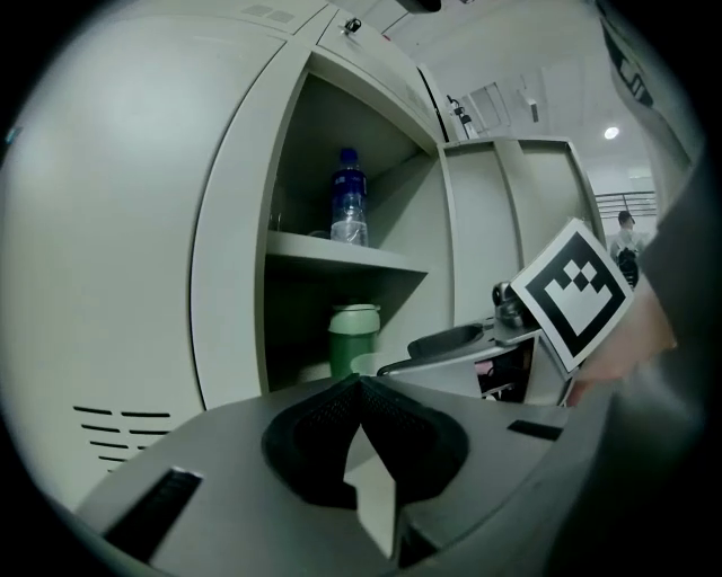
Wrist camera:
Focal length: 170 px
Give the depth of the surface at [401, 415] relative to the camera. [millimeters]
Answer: Approx. 63mm.
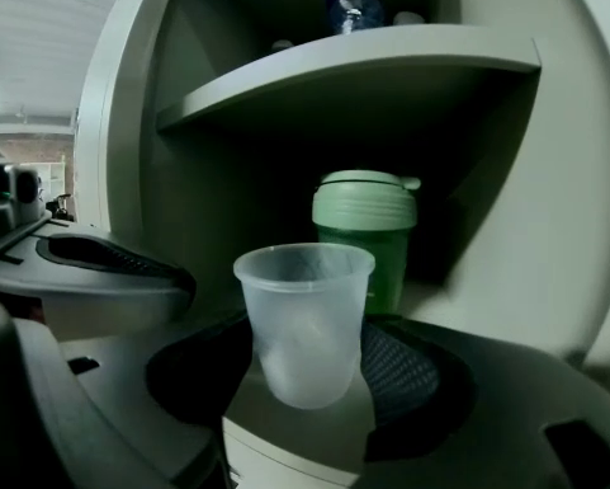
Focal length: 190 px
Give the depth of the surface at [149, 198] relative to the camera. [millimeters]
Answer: Approx. 150mm.
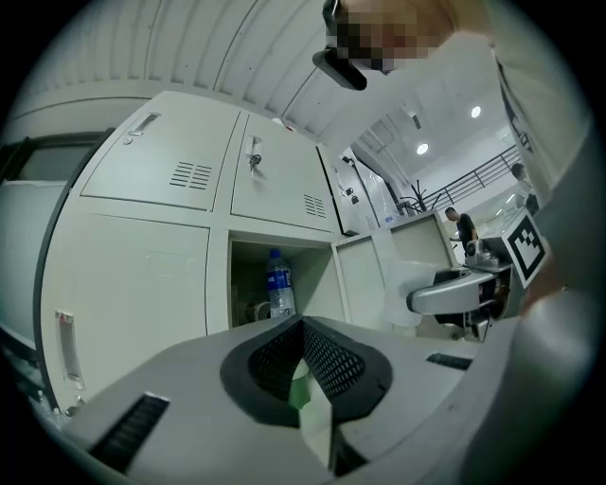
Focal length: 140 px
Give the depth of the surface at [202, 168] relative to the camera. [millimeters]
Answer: Approx. 223mm.
